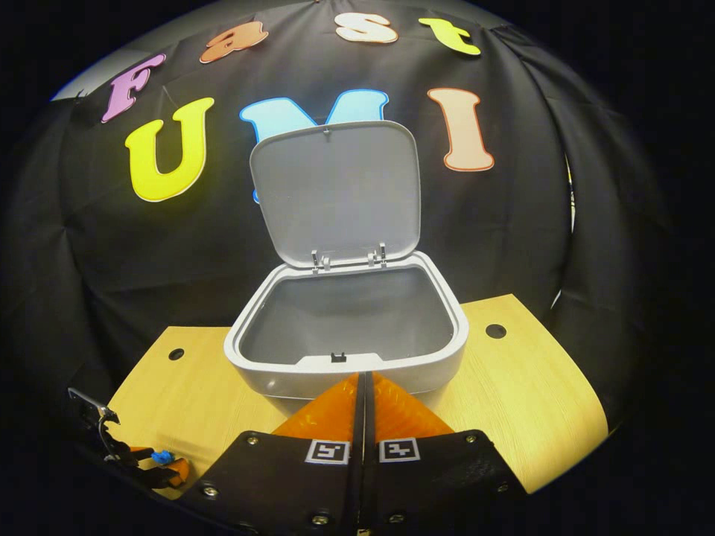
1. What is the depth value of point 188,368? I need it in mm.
approx. 430 mm
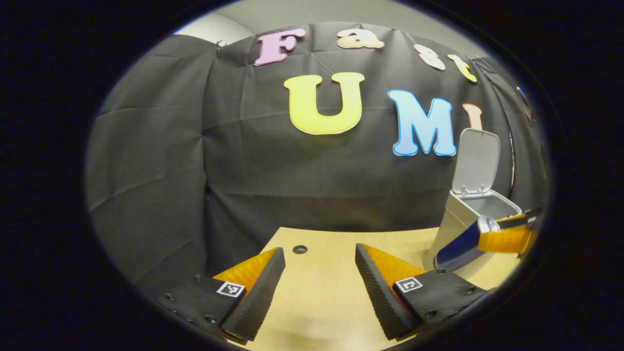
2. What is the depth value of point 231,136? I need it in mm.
approx. 758 mm
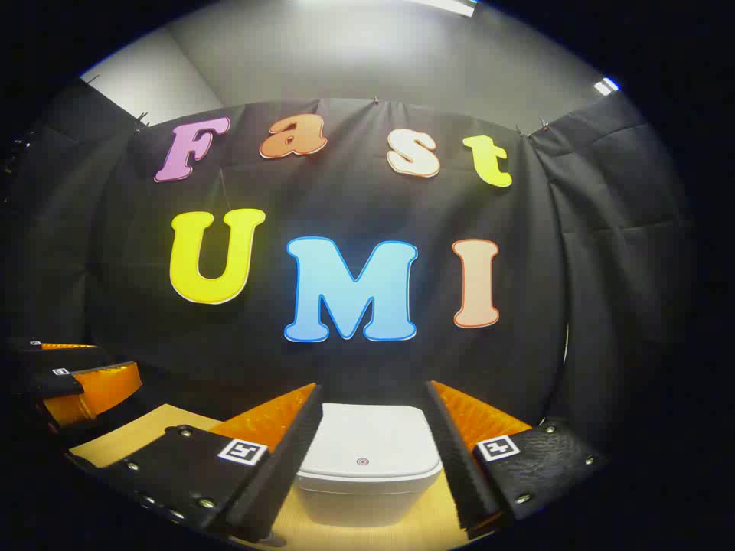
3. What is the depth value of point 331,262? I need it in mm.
approx. 619 mm
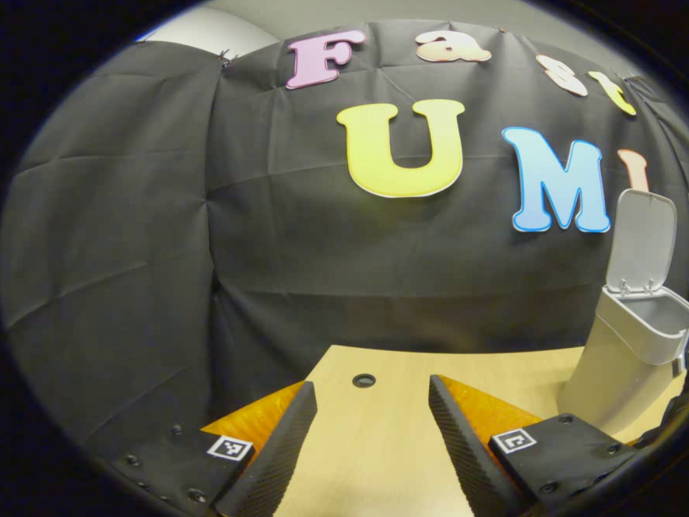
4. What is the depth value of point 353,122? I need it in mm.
approx. 666 mm
